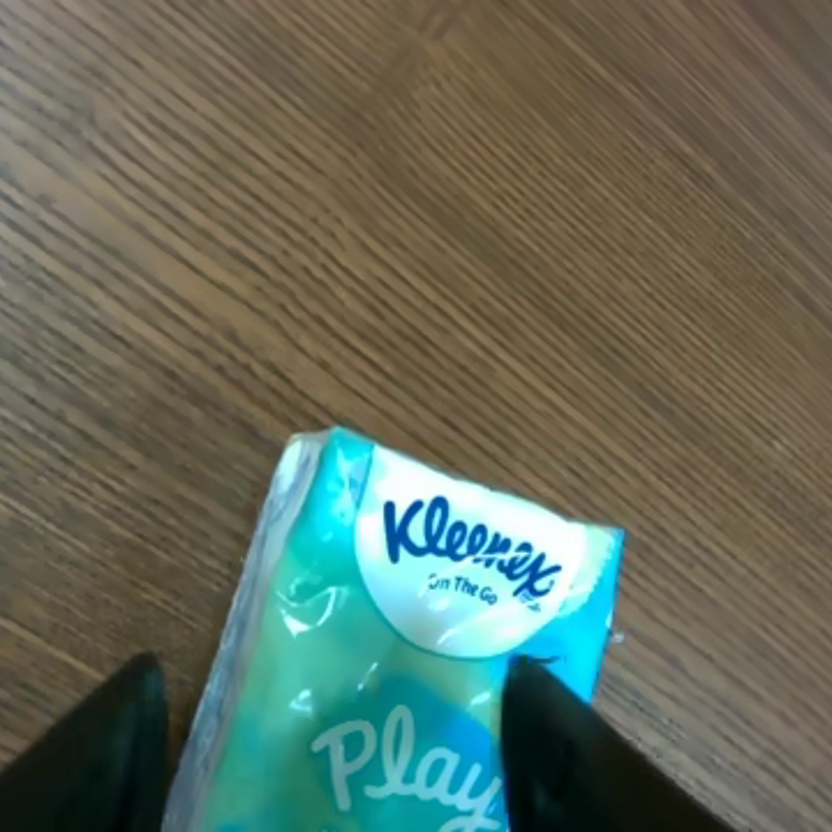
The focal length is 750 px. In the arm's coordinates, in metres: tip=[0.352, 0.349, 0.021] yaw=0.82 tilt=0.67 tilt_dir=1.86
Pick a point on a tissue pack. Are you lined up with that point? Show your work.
Tissue pack: at (440, 574)
Spot straight below the gripper: (333, 689)
Gap right in the picture ≈ 0.013 m
Gap up in the picture ≈ 0.014 m
Picture right, in the arm's axes = (cos(yaw), sin(yaw)) = (cos(0.82), sin(0.82)) = (0.682, 0.731)
Picture up, in the arm's axes = (-sin(yaw), cos(yaw)) = (-0.731, 0.682)
Move = gap right × picture right + gap up × picture up = 0.013 × (0.682, 0.731) + 0.014 × (-0.731, 0.682) = (-0.001, 0.019) m
New position = tip + move = (0.352, 0.349) + (-0.001, 0.019) = (0.351, 0.368) m
Length of the move = √((-0.001)² + 0.019²) = 0.019 m
Lined up (within 0.02 m)? 0.019 < 0.02, so yes
